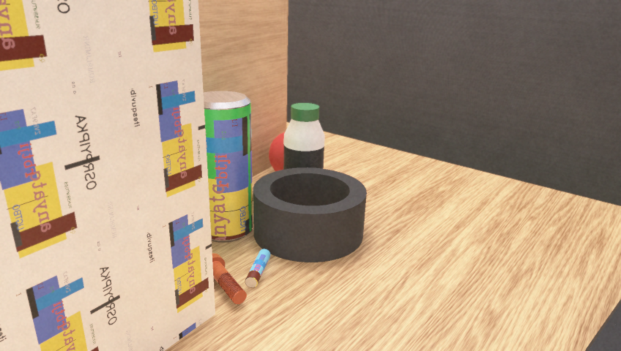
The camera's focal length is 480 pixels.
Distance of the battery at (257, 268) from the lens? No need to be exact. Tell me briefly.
About 394 mm.
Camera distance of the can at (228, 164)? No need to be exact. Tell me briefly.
418 mm, roughly.
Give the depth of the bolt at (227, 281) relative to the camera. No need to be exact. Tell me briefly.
369 mm or so.
